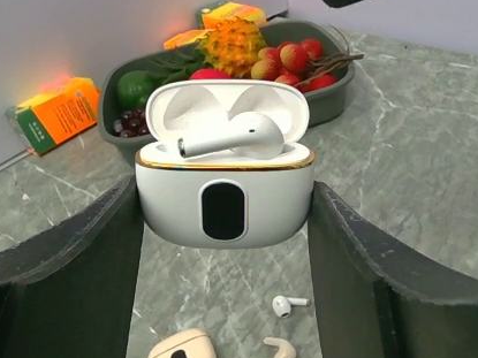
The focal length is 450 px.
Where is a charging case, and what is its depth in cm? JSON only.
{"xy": [222, 199], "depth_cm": 12.9}
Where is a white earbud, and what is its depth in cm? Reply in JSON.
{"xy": [251, 134], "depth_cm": 13.3}
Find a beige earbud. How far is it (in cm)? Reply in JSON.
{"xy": [285, 357], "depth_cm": 34.9}
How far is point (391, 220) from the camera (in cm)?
45.6
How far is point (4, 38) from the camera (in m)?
0.651
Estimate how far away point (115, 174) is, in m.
0.605
